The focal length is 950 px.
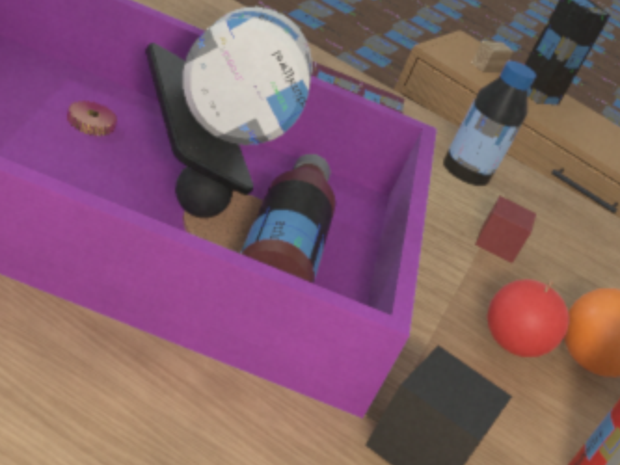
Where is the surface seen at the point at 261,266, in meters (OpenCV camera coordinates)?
(-0.029, 0.021, 0.573)

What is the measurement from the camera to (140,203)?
0.71 metres

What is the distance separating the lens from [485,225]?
0.84 meters

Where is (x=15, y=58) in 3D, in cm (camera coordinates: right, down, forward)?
(-24.9, -14.7, 81.2)

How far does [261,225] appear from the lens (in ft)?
2.14

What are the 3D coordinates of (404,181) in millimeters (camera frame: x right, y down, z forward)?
(78, -42, 785)

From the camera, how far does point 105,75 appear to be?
837 mm

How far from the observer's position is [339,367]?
23.30 inches

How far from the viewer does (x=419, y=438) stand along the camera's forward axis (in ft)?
1.86

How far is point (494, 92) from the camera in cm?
89.6

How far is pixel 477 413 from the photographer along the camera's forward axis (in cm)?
56.5

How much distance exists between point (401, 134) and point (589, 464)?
0.33 m

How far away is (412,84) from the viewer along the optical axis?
1.92 metres
